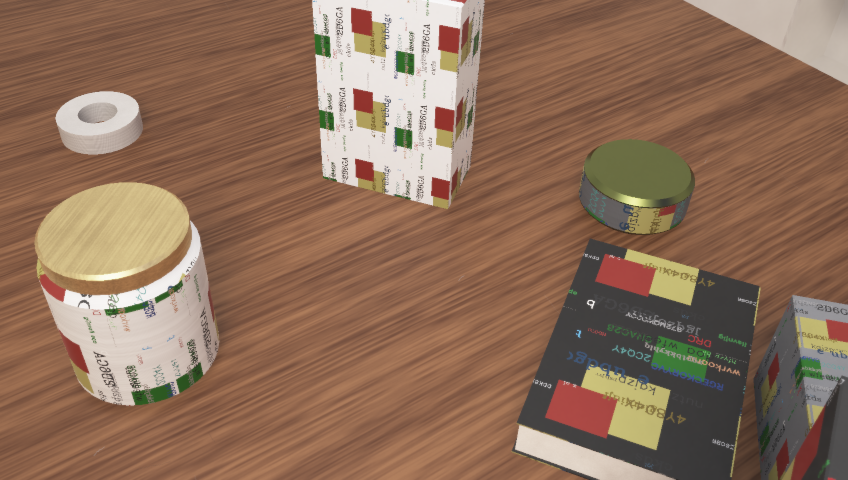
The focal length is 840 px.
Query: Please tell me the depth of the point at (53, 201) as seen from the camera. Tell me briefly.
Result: The range from the camera to the point at (53, 201) is 25.5 in.
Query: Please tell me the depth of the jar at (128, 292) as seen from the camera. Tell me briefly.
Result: The range from the camera to the jar at (128, 292) is 17.6 in.
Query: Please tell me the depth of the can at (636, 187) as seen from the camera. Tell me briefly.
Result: The range from the camera to the can at (636, 187) is 24.7 in.
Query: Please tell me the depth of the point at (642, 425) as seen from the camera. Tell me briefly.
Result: The range from the camera to the point at (642, 425) is 18.7 in.
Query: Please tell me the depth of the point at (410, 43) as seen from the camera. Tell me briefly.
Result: The range from the camera to the point at (410, 43) is 22.5 in.
